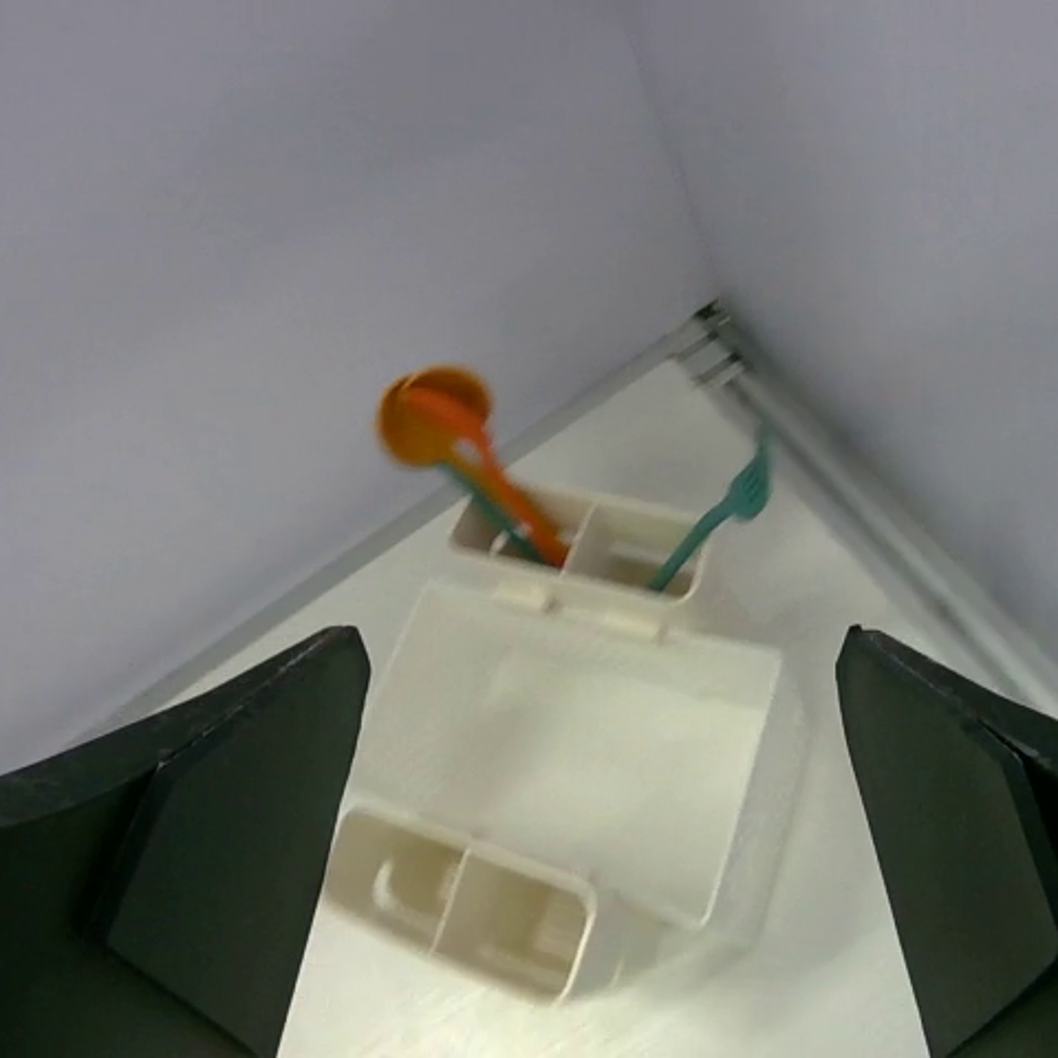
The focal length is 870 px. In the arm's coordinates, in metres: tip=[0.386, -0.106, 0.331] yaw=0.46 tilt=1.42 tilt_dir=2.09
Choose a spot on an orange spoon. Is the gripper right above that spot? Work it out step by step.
Orange spoon: pixel (439, 408)
Spot straight below the gripper: (834, 912)
Error right in the image ~ -0.124 m
Error up in the image ~ 0.187 m
Image right, in the arm's axes = (cos(yaw), sin(yaw)) = (cos(0.46), sin(0.46)) = (0.896, 0.444)
Image up, in the arm's axes = (-sin(yaw), cos(yaw)) = (-0.444, 0.896)
Move = error right * image right + error up * image up = -0.124 * (0.896, 0.444) + 0.187 * (-0.444, 0.896) = (-0.194, 0.112) m
Goal = tip + move = (0.386, -0.106) + (-0.194, 0.112) = (0.192, 0.006) m
Length of the move = sqrt((-0.194)**2 + 0.112**2) = 0.224 m
Lined up (within 0.02 m)? 0.224 >= 0.02, so no
